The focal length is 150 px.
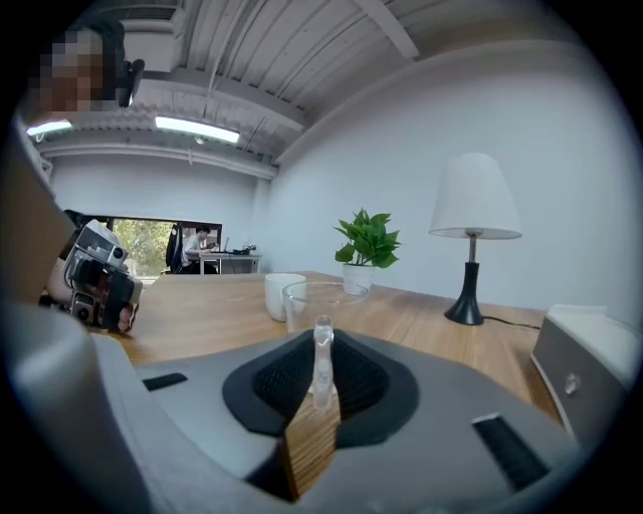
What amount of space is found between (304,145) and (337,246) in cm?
170.9

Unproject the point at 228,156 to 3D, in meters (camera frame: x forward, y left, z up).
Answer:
(2.194, 1.694, 1.775)

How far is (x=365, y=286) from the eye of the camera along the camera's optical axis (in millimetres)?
455

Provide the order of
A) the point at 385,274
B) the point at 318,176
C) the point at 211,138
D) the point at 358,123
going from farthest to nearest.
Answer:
the point at 211,138 → the point at 318,176 → the point at 358,123 → the point at 385,274

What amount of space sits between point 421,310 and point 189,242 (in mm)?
2945

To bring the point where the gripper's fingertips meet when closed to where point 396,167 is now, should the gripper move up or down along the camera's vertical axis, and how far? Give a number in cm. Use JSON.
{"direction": "up", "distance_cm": 74.7}

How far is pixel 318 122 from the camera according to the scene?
164.2cm

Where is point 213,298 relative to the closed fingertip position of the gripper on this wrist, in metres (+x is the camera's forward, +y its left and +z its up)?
(0.224, 0.271, -0.059)

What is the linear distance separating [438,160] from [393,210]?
1.621ft

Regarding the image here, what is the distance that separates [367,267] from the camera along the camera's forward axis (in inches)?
17.57

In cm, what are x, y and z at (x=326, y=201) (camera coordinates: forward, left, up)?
(163.4, -3.6, 59.4)

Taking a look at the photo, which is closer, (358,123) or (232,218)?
(358,123)

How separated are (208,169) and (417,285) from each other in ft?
12.366

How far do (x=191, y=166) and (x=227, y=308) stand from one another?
11.508 feet

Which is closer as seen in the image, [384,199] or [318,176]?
[384,199]

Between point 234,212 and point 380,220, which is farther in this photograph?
point 234,212

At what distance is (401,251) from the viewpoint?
103.3cm

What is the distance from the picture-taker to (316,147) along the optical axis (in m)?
1.788

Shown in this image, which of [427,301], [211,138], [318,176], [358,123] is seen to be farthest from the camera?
[211,138]

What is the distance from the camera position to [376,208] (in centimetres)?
118.5

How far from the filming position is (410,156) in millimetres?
943

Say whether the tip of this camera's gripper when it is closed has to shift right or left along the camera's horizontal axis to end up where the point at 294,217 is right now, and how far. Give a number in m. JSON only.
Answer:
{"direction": "left", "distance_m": 0.391}

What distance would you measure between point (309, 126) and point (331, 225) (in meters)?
1.509

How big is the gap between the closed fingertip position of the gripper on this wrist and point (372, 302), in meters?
0.349

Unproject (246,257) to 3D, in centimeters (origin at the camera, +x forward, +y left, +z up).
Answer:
(224.0, 119.5, -4.6)

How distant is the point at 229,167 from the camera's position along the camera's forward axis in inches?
92.37

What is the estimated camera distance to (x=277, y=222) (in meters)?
2.500
